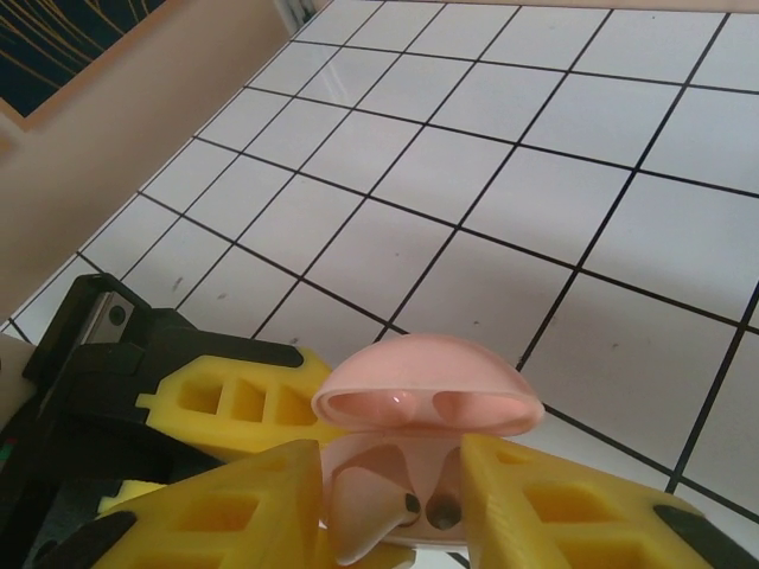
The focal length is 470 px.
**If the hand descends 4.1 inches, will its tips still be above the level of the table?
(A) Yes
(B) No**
A

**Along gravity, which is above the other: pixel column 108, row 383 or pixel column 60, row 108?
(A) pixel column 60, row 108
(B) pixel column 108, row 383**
B

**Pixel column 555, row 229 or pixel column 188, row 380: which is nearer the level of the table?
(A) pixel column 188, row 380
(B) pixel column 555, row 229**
B

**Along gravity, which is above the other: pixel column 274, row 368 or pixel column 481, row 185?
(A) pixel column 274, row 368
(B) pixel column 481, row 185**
A

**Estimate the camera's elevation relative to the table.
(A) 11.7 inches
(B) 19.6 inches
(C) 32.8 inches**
A

